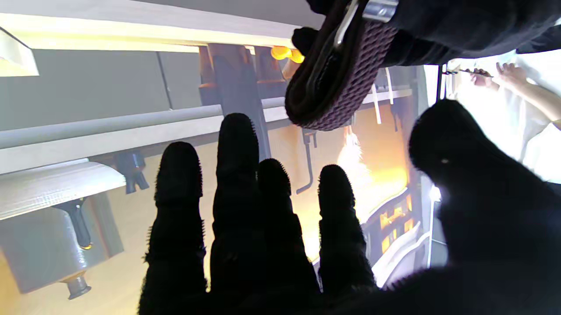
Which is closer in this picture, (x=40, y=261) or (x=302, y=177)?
(x=40, y=261)

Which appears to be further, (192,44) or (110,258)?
(192,44)

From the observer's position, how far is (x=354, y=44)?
13.0 cm

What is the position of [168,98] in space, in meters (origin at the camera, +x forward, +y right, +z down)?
(0.362, -0.170, -0.090)

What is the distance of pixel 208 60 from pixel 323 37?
0.320 m

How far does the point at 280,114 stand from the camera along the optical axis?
1.664ft

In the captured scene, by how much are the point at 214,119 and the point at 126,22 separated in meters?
0.177

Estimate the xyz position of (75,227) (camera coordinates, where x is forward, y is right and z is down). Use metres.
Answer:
(0.293, -0.253, 0.087)

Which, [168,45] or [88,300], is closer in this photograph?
[88,300]

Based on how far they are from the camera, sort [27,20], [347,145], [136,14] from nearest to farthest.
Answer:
[27,20] → [136,14] → [347,145]

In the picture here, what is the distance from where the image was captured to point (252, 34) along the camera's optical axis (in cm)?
45.9

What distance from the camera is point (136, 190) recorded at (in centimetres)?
33.6

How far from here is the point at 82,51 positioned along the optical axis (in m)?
0.296

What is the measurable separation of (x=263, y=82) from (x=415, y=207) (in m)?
0.886

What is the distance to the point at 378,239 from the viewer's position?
820mm

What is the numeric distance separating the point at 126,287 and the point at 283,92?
0.428 m

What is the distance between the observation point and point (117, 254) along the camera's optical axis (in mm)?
321

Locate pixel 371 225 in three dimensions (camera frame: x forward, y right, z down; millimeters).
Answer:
(784, 297, 222)

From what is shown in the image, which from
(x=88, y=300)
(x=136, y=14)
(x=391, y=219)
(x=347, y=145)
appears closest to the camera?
(x=88, y=300)

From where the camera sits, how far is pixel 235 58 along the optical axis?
0.437 m

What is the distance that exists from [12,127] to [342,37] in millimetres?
353

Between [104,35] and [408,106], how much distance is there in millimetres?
976

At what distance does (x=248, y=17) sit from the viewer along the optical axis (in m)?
0.453
